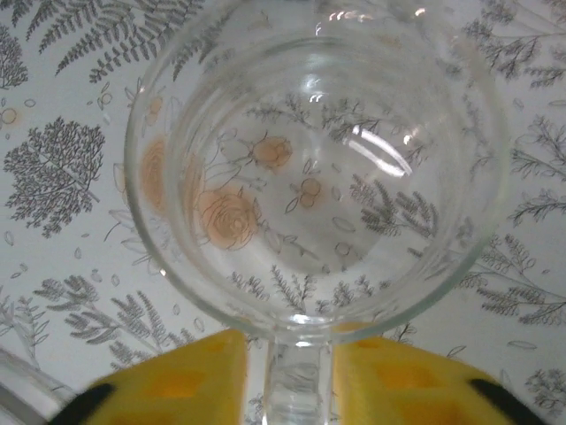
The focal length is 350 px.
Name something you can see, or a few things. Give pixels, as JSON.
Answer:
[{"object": "clear glass dripper", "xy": [314, 159]}]

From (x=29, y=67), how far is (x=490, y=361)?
10.92 inches

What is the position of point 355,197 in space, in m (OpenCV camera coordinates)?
(0.033, -0.007, 0.162)

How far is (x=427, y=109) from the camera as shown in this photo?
16.5cm

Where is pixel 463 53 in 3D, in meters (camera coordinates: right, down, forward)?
(0.088, -0.078, 0.168)

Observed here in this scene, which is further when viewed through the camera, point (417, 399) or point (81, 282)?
point (81, 282)

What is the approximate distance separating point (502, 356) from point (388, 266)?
0.060 m

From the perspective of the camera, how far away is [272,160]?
169mm

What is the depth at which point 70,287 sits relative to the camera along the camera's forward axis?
0.170 meters

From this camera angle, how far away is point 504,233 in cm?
15.3

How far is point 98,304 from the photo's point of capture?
6.58 inches

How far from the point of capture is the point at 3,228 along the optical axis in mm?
179

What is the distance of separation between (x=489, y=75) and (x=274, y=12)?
11.3cm

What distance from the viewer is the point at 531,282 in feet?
0.487

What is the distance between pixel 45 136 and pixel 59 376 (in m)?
0.123

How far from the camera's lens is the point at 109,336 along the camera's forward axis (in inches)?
6.46

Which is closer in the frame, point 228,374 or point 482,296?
point 228,374

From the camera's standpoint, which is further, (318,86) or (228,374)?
(318,86)
